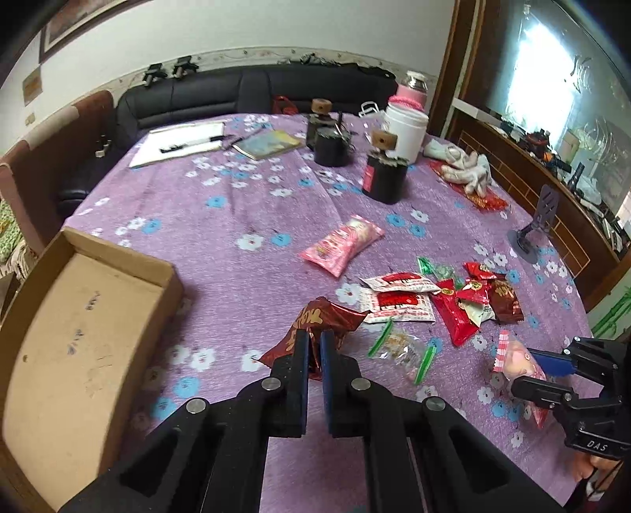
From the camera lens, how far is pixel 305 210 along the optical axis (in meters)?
0.281

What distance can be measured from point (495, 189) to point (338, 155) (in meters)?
0.370

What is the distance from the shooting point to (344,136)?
33.5cm

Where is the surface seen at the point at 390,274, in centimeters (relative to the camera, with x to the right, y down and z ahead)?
(7.6, 0.2, 22.5)

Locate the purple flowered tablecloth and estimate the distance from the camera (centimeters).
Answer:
(237, 213), 26.7 centimeters

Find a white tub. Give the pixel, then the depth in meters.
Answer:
[406, 128], 0.355 meters

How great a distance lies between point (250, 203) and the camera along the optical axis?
282 millimetres

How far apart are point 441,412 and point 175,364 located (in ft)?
0.590

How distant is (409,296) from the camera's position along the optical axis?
8.21 inches

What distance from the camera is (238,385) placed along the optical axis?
0.158 m

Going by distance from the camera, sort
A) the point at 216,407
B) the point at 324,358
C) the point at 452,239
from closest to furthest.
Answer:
the point at 216,407 → the point at 324,358 → the point at 452,239

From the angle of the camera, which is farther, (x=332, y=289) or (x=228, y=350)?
(x=332, y=289)

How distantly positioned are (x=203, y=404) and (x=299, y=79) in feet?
4.890

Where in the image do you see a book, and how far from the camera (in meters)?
[182,142], 0.392 meters

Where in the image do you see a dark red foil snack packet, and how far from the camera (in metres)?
[323,322], 0.137 metres

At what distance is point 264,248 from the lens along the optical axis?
24.0cm

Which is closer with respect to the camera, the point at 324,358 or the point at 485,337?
the point at 324,358

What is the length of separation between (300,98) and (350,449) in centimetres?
147.9

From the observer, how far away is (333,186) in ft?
1.055

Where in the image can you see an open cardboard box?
(79, 339)

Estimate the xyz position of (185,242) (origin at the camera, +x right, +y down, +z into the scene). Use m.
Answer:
(-0.135, -0.032, 0.233)

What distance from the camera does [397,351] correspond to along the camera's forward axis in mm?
169
